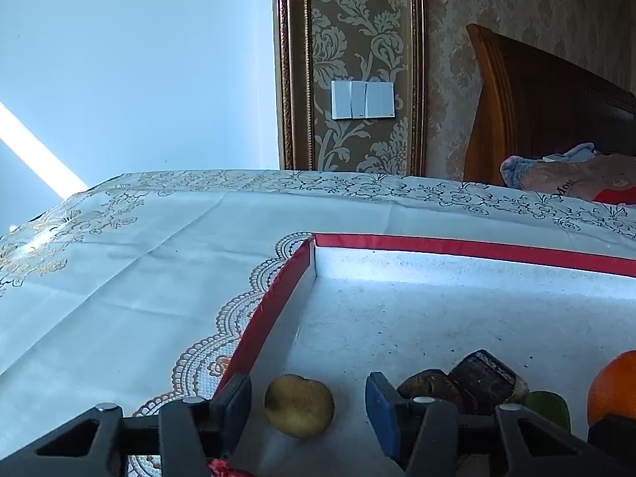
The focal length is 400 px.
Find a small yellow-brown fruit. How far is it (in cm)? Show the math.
Position in the image: (298, 405)
Edge pixels: (264, 398), (333, 416)
Apparent size = sqrt((333 - 264)^2 + (416 - 398)^2) = 71 px
True size: about 3.0 cm
Distance from the camera = focal length * true size / apparent size = 400 * 3.0 / 71 = 16.9 cm
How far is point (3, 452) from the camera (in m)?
0.149
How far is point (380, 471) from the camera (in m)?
0.154
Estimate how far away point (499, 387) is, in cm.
15.2
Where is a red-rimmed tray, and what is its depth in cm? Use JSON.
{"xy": [482, 253], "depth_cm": 26.7}
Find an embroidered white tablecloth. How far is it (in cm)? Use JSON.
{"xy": [75, 294], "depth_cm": 28.7}
